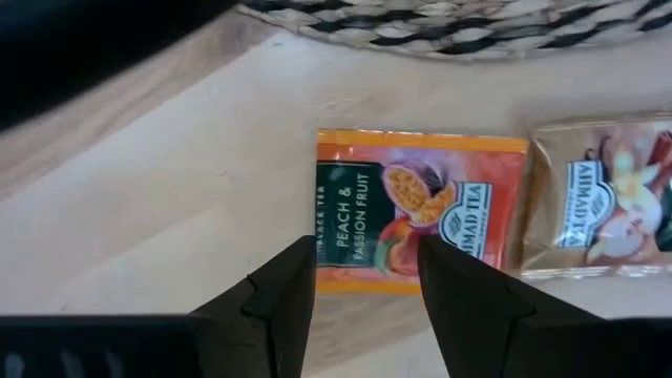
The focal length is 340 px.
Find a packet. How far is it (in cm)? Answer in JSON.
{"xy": [412, 184], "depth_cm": 12.9}
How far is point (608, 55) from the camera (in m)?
0.116
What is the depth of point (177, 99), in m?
0.129
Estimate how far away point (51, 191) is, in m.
0.142
